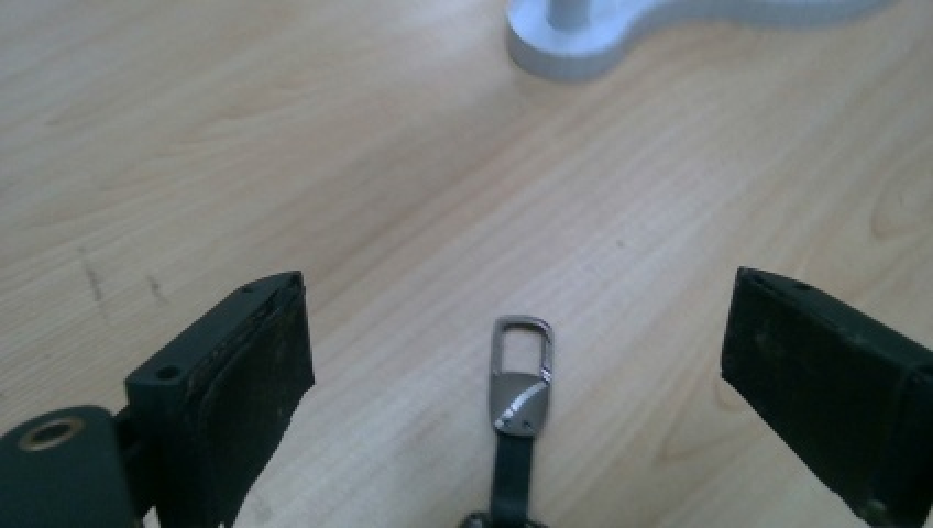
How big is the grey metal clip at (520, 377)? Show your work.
Real size: about 4.3 cm
Opposite edges: (517, 434), (524, 317)
Size in the image = sqrt((524 - 517)^2 + (434 - 317)^2) = 117 px
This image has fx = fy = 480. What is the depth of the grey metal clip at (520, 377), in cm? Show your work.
Depth = focal length * real size / size in the image = 480 * 4.3 / 117 = 17.6 cm
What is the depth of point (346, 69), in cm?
24.0
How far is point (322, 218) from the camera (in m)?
0.204
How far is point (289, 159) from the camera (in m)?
0.218
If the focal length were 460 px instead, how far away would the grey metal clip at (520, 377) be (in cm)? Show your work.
Depth = focal length * real size / size in the image = 460 * 4.3 / 117 = 16.9 cm
